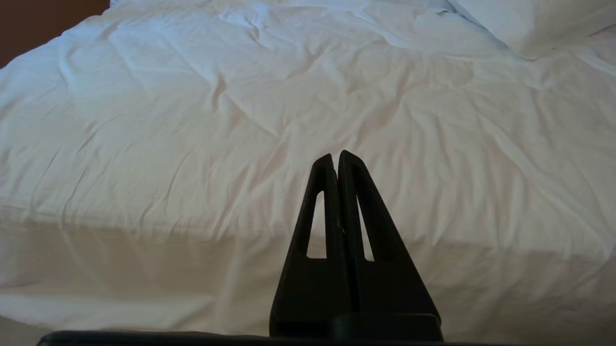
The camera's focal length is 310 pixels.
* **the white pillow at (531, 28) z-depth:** 57.0 cm
